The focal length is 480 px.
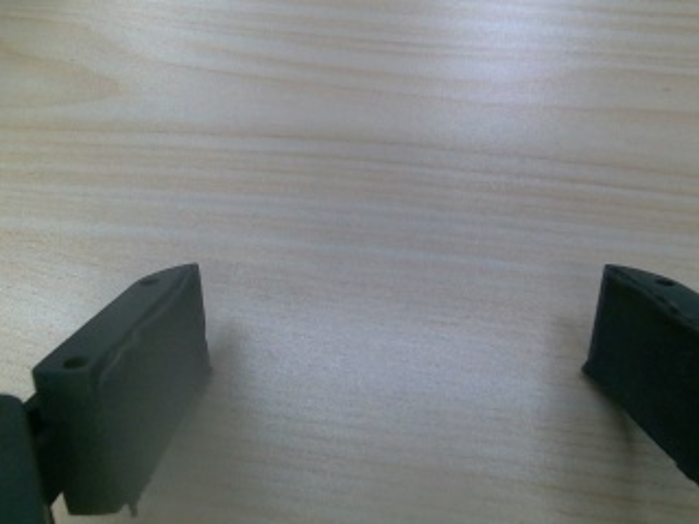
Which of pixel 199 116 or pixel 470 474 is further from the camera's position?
pixel 199 116

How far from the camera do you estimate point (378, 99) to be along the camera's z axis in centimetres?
14.4

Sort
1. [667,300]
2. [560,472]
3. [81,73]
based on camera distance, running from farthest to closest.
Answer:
[81,73], [560,472], [667,300]

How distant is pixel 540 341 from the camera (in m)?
0.108

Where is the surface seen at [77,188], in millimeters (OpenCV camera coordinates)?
(-73, -20, 129)

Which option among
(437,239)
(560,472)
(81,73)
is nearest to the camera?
(560,472)

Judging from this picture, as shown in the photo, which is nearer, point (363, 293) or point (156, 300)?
point (156, 300)

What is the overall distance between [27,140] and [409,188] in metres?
0.110

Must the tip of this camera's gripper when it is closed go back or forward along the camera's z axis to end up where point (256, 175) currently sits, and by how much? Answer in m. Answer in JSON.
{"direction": "forward", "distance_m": 0.019}

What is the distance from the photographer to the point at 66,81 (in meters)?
0.147

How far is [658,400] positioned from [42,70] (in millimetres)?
184

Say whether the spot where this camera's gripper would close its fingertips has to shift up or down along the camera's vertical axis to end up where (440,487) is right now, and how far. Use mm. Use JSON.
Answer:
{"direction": "down", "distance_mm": 39}

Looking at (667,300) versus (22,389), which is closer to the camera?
(667,300)

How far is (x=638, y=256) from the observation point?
0.118m

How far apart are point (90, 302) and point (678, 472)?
0.418 feet

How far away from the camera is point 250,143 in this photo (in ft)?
0.447

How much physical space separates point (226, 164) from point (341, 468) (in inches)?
3.34

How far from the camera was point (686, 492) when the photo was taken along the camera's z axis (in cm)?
8.2

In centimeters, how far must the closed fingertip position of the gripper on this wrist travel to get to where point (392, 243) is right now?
1.4

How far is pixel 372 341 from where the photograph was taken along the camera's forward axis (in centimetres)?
10.9

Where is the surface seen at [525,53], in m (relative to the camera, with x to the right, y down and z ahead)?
(0.058, -0.068, 0.154)

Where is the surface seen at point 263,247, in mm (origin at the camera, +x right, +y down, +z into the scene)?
(-22, -4, 121)

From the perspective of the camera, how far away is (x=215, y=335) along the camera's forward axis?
0.110m

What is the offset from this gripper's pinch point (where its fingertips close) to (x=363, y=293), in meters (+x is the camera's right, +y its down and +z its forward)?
(-0.007, 0.001, 0.002)

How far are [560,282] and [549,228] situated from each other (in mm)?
16

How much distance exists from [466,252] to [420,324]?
0.023 metres

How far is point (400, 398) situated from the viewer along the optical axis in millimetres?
103
